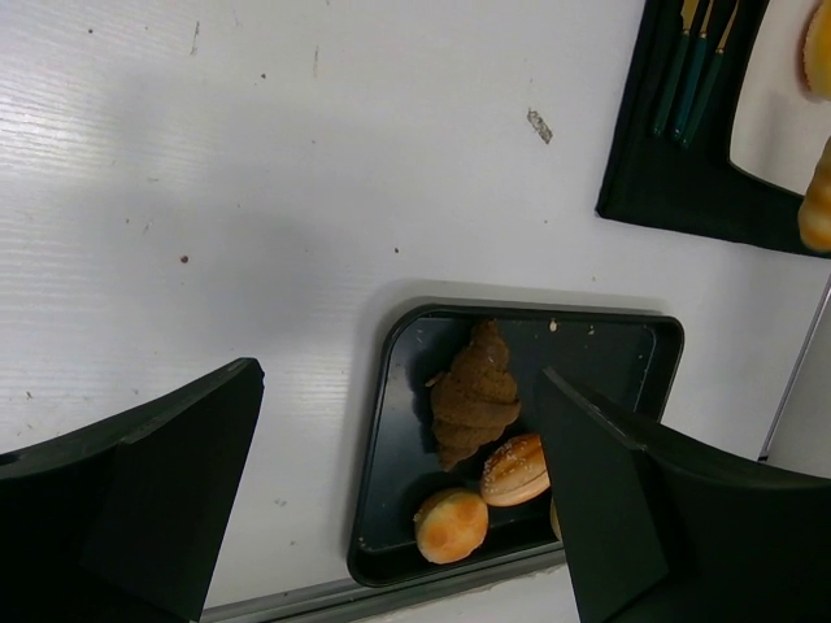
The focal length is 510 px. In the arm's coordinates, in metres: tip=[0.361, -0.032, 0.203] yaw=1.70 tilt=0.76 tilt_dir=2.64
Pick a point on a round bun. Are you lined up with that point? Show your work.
Round bun: at (451, 522)
Going straight down, the gripper lands at: (254, 264)
Offset right in the picture ≈ 0.133 m
Offset up in the picture ≈ -0.221 m
Picture right, in the arm's axes = (cos(yaw), sin(yaw)) = (cos(1.70), sin(1.70)) = (-0.129, 0.992)
Picture up, in the arm's axes = (-sin(yaw), cos(yaw)) = (-0.992, -0.129)
Move = offset right × picture right + offset up × picture up = 0.133 × (-0.129, 0.992) + (-0.221) × (-0.992, -0.129) = (0.202, 0.160) m
Goal = tip + move = (0.361, -0.032) + (0.202, 0.160) = (0.563, 0.128) m
Distance to move = √(0.202² + 0.160²) = 0.258 m
Lined up (within 0.02 m)? 0.258 ≥ 0.02, so no
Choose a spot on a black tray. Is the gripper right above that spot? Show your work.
Black tray: at (625, 356)
Going straight down, the gripper lands at: (254, 264)
Offset right in the picture ≈ 0.353 m
Offset up in the picture ≈ -0.125 m
Picture right, in the arm's axes = (cos(yaw), sin(yaw)) = (cos(1.70), sin(1.70)) = (-0.129, 0.992)
Picture up, in the arm's axes = (-sin(yaw), cos(yaw)) = (-0.992, -0.129)
Move = offset right × picture right + offset up × picture up = 0.353 × (-0.129, 0.992) + (-0.125) × (-0.992, -0.129) = (0.078, 0.366) m
Goal = tip + move = (0.361, -0.032) + (0.078, 0.366) = (0.439, 0.334) m
Distance to move = √(0.078² + 0.366²) = 0.374 m
Lined up (within 0.02 m)? 0.374 ≥ 0.02, so no
